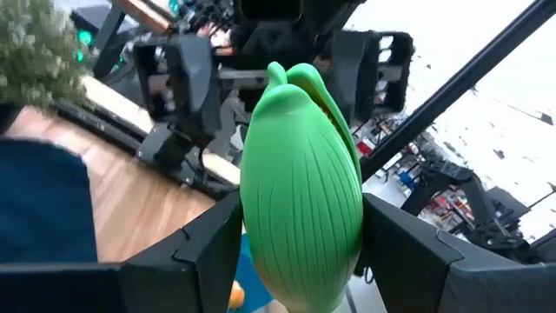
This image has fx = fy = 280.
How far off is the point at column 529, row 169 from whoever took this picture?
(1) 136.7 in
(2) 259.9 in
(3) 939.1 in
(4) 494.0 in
(1)
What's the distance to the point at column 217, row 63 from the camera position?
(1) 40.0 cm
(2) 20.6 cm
(2)
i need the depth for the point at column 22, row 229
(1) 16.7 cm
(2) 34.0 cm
(2)
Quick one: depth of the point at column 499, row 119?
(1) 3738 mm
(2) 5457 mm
(1)
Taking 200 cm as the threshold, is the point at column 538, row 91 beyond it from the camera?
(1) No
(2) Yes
(2)
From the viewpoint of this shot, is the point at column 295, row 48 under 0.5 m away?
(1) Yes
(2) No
(1)
